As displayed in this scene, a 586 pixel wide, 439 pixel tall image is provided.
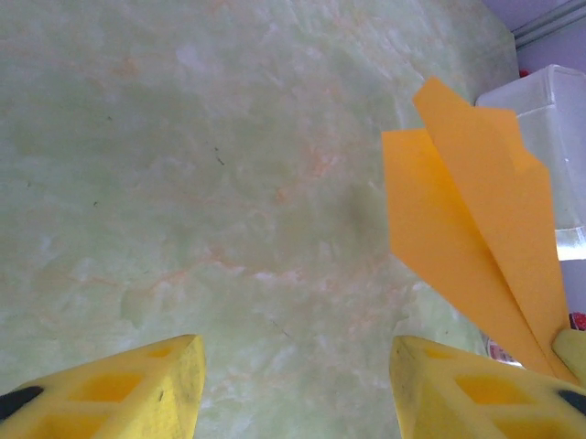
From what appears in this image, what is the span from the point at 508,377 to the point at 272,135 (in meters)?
0.222

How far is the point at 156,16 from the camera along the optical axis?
0.219 m

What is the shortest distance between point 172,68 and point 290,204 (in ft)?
0.388

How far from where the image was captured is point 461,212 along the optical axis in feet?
0.770

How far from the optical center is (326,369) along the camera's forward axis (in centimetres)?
26.1

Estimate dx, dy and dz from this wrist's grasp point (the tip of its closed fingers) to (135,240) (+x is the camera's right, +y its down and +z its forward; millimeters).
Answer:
(-85, -19, 97)

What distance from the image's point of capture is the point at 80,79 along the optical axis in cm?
18.7

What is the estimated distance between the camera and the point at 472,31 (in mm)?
545

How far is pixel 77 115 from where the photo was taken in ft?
0.602

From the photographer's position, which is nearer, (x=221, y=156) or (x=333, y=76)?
(x=221, y=156)

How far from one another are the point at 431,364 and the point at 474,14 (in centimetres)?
65.4

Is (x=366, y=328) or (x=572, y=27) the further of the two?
(x=572, y=27)

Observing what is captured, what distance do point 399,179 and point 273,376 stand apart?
15.7cm

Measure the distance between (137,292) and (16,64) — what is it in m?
0.125

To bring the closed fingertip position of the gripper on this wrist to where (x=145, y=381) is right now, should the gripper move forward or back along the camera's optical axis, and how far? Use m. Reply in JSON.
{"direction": "back", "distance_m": 0.028}

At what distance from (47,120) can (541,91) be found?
513 mm

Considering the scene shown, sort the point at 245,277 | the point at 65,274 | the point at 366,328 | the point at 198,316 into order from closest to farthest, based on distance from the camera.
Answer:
the point at 65,274 → the point at 198,316 → the point at 245,277 → the point at 366,328

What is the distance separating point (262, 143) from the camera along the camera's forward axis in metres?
0.256

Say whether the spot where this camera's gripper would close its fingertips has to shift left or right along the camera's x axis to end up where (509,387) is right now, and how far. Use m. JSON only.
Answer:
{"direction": "right", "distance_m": 0.040}

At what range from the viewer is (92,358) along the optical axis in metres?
0.171

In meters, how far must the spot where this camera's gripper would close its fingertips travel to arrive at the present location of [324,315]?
0.179

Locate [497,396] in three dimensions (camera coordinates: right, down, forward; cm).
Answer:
(4.1, 3.5, 7.1)

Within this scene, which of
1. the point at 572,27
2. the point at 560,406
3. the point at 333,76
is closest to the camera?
the point at 560,406

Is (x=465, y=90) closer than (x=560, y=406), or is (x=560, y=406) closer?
(x=560, y=406)

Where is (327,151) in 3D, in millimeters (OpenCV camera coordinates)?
(28, -56, 298)

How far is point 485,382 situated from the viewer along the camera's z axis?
0.071 m

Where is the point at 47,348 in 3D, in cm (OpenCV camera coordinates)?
(-11.1, 5.9, 16.1)
